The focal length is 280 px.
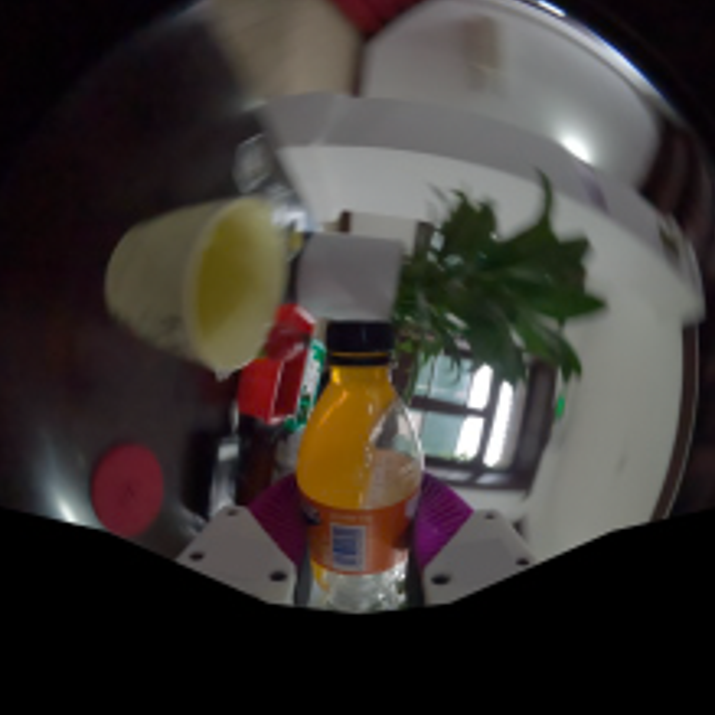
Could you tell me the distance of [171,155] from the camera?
12.7 cm

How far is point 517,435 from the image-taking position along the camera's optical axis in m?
3.315

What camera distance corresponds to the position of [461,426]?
11.181 feet

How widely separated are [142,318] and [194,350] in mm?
37

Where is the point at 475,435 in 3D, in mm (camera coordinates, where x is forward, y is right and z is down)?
(3370, 1513, 1015)

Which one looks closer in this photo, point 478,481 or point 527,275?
point 527,275

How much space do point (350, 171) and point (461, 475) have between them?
3.377 m

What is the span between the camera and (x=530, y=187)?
80.6 centimetres

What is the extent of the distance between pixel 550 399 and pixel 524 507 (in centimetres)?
144.3

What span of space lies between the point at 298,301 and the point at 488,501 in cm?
352.2

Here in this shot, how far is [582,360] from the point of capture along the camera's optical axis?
2.788m

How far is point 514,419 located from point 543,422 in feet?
1.551

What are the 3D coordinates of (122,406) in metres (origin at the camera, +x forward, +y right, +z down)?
(0.148, -0.168, 0.036)

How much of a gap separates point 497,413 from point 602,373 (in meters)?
1.524

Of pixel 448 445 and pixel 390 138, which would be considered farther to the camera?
pixel 448 445

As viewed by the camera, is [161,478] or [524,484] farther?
[524,484]

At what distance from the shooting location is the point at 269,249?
0.171m

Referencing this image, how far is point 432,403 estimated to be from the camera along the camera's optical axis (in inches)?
137.25

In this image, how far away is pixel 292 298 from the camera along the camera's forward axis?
44.7 cm

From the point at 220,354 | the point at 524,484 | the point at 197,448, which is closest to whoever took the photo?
the point at 220,354

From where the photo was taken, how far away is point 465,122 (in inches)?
32.71

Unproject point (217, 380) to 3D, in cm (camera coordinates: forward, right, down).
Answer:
(28.0, -15.1, 2.5)

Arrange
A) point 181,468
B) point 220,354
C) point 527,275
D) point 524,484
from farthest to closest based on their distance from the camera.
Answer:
point 524,484
point 527,275
point 181,468
point 220,354
